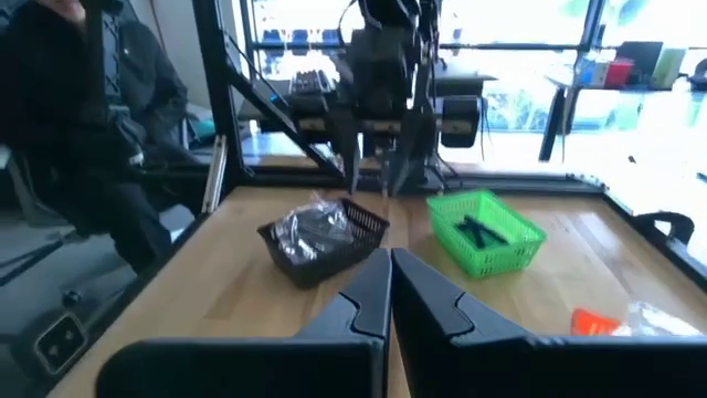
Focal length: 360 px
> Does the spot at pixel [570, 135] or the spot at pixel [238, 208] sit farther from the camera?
spot at pixel [570, 135]
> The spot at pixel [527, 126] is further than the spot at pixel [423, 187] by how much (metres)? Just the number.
2.686
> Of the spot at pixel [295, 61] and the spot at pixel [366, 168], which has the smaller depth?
spot at pixel [366, 168]
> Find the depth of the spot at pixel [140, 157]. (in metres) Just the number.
0.755
